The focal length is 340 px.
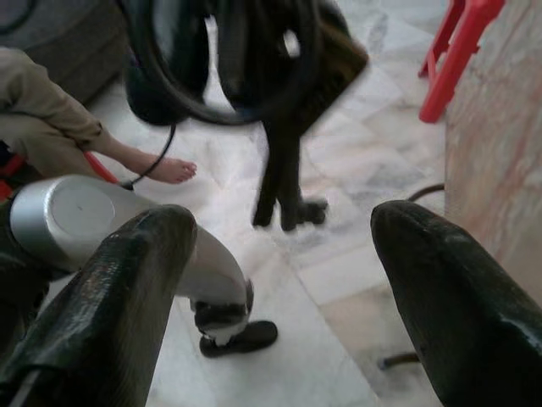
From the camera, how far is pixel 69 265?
280 millimetres

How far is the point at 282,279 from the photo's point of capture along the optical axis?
0.92 meters

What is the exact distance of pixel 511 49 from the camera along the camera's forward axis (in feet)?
1.88

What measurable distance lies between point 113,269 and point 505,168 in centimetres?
57.3

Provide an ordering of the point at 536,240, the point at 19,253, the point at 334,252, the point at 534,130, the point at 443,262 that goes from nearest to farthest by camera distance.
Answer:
1. the point at 443,262
2. the point at 19,253
3. the point at 536,240
4. the point at 534,130
5. the point at 334,252

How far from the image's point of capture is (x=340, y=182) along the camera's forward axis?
1091mm

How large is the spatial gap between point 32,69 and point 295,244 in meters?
0.77

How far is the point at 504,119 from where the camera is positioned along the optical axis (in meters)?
0.54

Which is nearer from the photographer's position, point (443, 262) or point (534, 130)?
point (443, 262)

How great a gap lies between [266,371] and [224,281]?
1.480ft

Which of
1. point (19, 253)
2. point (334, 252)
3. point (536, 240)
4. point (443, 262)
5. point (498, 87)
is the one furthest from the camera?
point (334, 252)

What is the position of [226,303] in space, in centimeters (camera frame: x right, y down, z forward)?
(-6.3, 14.7, 48.8)

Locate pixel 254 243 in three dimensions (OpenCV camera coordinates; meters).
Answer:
(-0.046, 0.125, 0.986)

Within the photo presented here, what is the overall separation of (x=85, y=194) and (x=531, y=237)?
474 mm

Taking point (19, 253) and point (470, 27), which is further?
point (470, 27)

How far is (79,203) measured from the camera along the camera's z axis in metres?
0.28

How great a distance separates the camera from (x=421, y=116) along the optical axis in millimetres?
1231

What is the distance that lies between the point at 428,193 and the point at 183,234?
93.5cm

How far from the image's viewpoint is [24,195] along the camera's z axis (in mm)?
277

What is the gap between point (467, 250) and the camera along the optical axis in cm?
6.8

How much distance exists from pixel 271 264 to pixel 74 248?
705 millimetres

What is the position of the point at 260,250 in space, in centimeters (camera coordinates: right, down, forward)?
(-2.8, 14.2, 97.2)

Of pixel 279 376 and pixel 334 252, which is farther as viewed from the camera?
pixel 334 252
